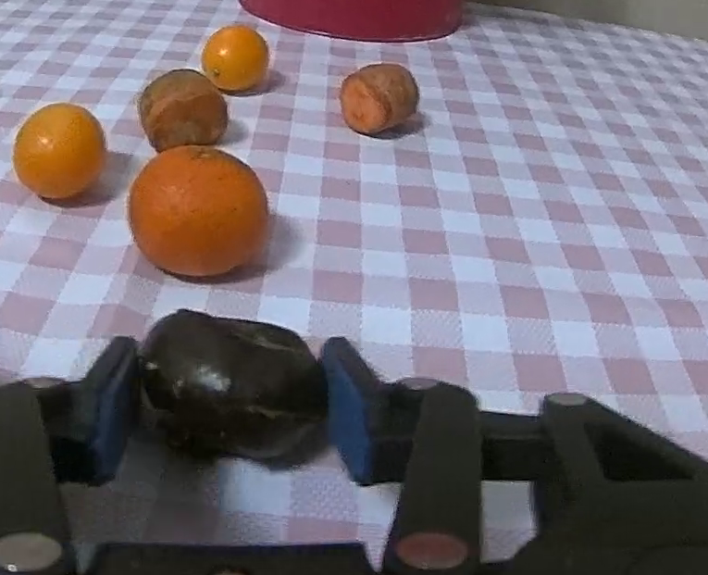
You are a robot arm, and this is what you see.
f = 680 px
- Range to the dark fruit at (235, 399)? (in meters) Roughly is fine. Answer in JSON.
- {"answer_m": 0.13}
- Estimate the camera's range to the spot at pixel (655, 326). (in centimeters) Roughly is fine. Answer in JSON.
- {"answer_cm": 21}
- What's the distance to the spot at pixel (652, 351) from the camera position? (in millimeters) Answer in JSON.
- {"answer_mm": 205}
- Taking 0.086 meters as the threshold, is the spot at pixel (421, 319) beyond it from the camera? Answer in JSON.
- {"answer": true}
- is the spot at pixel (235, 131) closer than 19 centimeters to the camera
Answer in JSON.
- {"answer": false}
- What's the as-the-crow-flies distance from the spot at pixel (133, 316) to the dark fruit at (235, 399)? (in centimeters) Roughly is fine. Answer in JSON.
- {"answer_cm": 8}
